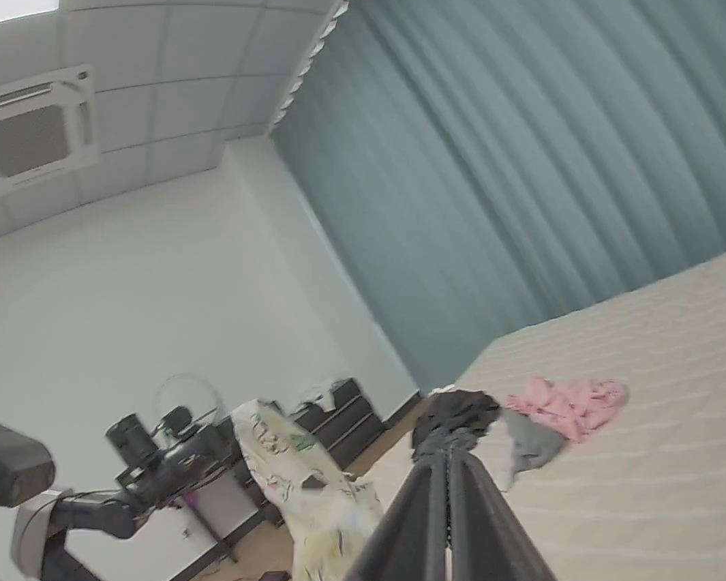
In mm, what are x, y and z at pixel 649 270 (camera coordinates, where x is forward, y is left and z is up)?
(1400, -1426, 91)

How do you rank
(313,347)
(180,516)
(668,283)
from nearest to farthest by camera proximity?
(668,283), (180,516), (313,347)

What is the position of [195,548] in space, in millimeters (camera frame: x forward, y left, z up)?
(2240, 1325, -1892)

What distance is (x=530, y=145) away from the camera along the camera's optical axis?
1629 millimetres

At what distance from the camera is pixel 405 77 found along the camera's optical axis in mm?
2014

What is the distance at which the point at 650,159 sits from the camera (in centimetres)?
120.9

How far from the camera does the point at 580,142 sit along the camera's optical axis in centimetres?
142.8

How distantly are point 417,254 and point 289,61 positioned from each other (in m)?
1.86

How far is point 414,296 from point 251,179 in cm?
181.1

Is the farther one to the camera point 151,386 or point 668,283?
point 151,386

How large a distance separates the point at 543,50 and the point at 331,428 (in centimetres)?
289.2

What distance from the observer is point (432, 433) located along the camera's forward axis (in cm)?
109.4

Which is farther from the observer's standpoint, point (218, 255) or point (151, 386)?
point (218, 255)

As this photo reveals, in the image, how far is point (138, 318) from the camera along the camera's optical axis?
267.0cm

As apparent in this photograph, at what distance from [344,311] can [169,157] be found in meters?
2.06

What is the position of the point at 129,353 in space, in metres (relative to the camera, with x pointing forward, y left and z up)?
(2.556, 1.835, -0.489)

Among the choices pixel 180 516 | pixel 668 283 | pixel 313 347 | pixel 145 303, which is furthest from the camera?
pixel 313 347

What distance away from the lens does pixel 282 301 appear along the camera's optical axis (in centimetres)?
326.2

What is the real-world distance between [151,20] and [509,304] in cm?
276.2

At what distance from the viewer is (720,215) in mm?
1046

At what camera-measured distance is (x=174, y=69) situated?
2.02m

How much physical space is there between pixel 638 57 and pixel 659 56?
0.322 feet

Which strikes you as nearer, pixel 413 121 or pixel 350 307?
pixel 413 121
